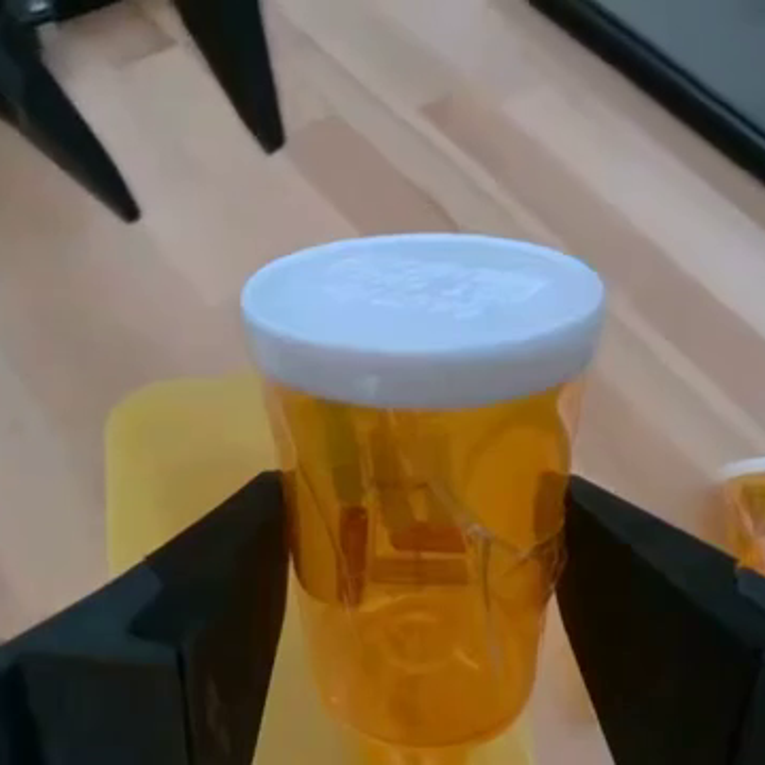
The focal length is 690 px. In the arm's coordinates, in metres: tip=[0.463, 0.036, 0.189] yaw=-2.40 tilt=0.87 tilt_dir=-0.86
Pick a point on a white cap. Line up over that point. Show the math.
White cap: pixel (421, 298)
Where the gripper would land: (424, 498)
Gap right in the picture ≈ -0.003 m
Gap up in the picture ≈ 0.016 m
Picture right, in the arm's axes = (cos(yaw), sin(yaw)) = (cos(-2.40), sin(-2.40)) = (-0.737, -0.675)
Picture up, in the arm's axes = (-sin(yaw), cos(yaw)) = (0.675, -0.737)
Move = gap right * picture right + gap up * picture up = -0.003 * (-0.737, -0.675) + 0.016 * (0.675, -0.737) = (0.013, -0.010) m
New position = tip + move = (0.463, 0.036) + (0.013, -0.010) = (0.476, 0.026) m
Distance to move = sqrt(0.013^2 + (-0.010)^2) = 0.016 m
Lined up to begin with (within 0.02 m)? 0.016 < 0.02, so yes
